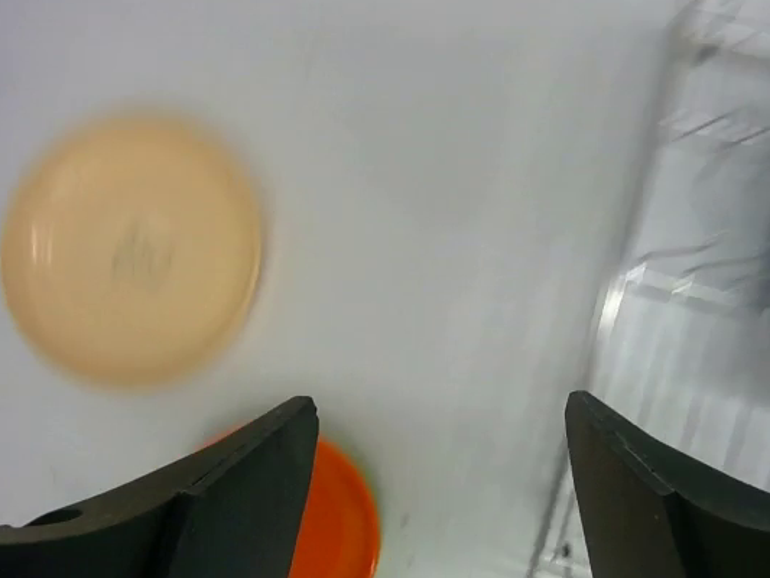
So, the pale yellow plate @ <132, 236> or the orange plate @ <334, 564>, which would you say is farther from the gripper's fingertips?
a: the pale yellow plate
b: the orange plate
a
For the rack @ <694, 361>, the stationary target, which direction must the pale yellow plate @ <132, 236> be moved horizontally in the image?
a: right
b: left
a
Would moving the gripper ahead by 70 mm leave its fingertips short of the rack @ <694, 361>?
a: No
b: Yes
b
